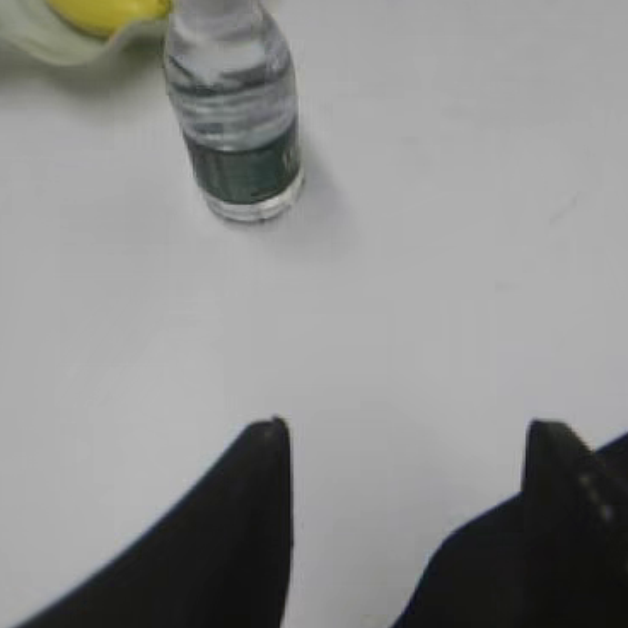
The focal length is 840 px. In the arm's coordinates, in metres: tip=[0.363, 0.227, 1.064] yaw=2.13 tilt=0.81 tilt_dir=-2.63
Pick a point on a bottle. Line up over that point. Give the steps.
Bottle: at (229, 74)
Spot straight below the gripper: (361, 607)
Gap right in the picture ≈ -0.061 m
Gap up in the picture ≈ 0.196 m
Picture right, in the arm's axes = (cos(yaw), sin(yaw)) = (cos(2.13), sin(2.13)) = (-0.531, 0.848)
Picture up, in the arm's axes = (-sin(yaw), cos(yaw)) = (-0.848, -0.531)
Move = gap right × picture right + gap up × picture up = -0.061 × (-0.531, 0.848) + 0.196 × (-0.848, -0.531) = (-0.134, -0.156) m
Target = tip + move = (0.363, 0.227) + (-0.134, -0.156) = (0.229, 0.071) m
Length of the move = √((-0.134)² + (-0.156)²) = 0.206 m
Lined up before moving (within 0.02 m)? 0.206 ≥ 0.02, so no
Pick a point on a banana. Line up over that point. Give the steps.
Banana: at (98, 4)
Spot straight below the gripper: (361, 607)
Gap right in the picture ≈ -0.158 m
Gap up in the picture ≈ 0.316 m
Picture right, in the arm's axes = (cos(yaw), sin(yaw)) = (cos(2.13), sin(2.13)) = (-0.531, 0.848)
Picture up, in the arm's axes = (-sin(yaw), cos(yaw)) = (-0.848, -0.531)
Move = gap right × picture right + gap up × picture up = -0.158 × (-0.531, 0.848) + 0.316 × (-0.848, -0.531) = (-0.184, -0.302) m
Target = tip + move = (0.363, 0.227) + (-0.184, -0.302) = (0.179, -0.075) m
Length of the move = √((-0.184)² + (-0.302)²) = 0.354 m
Lined up before moving (within 0.02 m)? 0.354 ≥ 0.02, so no
